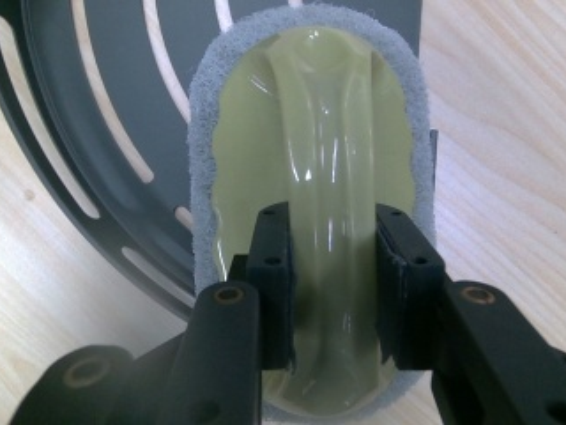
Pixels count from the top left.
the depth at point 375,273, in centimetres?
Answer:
8.7
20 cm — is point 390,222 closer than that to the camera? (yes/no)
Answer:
Yes
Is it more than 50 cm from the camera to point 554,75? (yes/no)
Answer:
No
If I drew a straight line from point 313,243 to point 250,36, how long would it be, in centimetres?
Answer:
5.8
